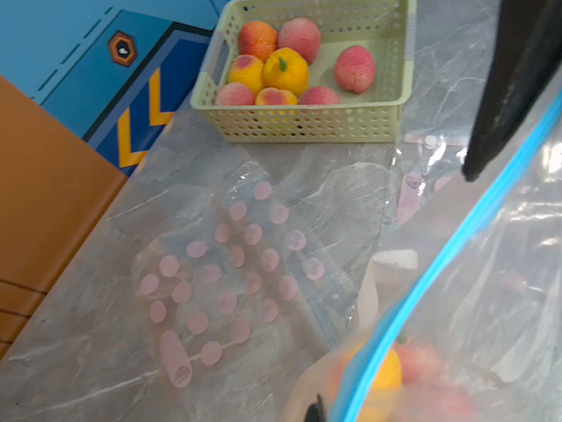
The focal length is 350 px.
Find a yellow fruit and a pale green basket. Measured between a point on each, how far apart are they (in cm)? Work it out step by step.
Yellow fruit: pixel (286, 68), depth ~ 50.0 cm
Pale green basket: pixel (365, 14), depth ~ 53.6 cm
Offset in the image plane ~ 15.0 cm
Depth offset = 53.6 - 50.0 = 3.6 cm
Straight-line distance = sqrt(offset in the image plane**2 + depth offset**2) = sqrt(15.0**2 + 3.6**2) = 15.4 cm
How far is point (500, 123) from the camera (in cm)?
9.5
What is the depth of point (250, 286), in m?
0.439
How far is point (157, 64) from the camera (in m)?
0.569
